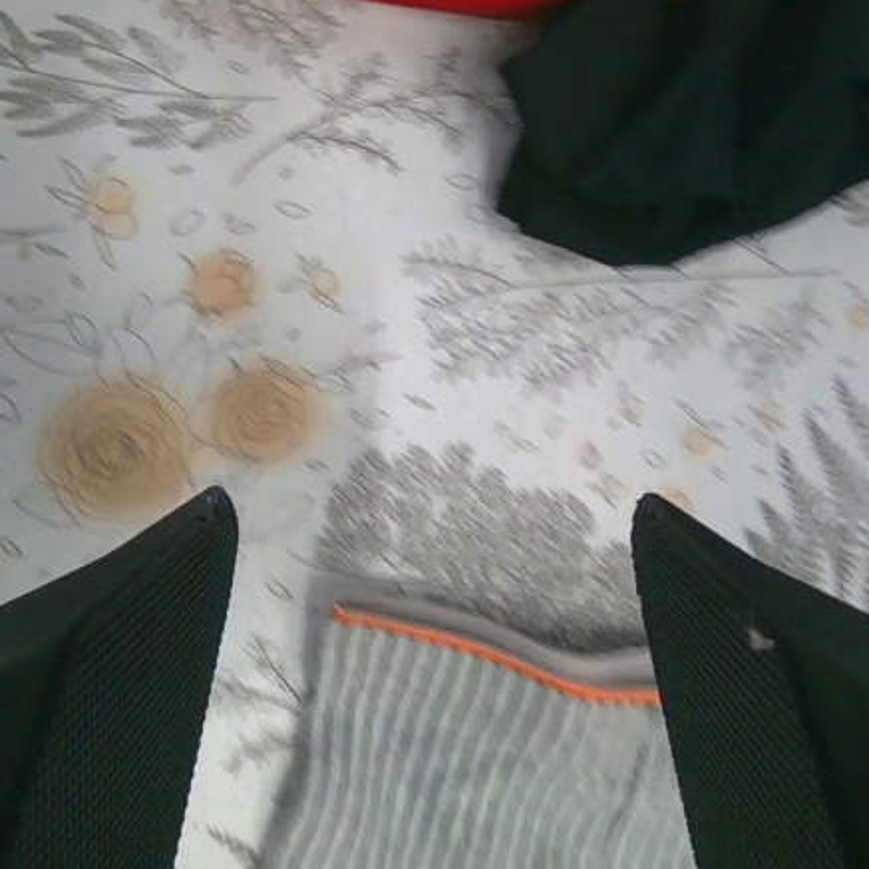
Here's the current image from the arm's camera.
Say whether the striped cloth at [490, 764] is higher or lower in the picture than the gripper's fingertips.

lower

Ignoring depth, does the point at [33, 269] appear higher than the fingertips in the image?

yes

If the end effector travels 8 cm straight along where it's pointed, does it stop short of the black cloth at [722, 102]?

yes

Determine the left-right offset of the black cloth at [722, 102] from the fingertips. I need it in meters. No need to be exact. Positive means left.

-0.08

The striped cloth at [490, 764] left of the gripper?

no

